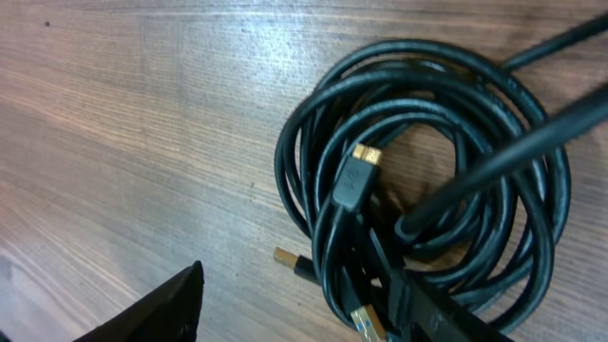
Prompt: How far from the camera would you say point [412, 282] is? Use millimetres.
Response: Around 83 mm.

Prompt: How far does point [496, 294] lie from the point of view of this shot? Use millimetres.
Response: 119 mm, roughly.

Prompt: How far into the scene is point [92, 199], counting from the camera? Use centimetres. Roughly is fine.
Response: It's about 29 cm away.

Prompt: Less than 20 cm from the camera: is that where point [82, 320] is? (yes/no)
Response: No.

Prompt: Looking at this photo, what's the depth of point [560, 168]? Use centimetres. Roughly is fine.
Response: About 10 cm from the camera.

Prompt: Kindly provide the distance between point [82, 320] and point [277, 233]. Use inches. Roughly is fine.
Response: Straight line: 13 in.

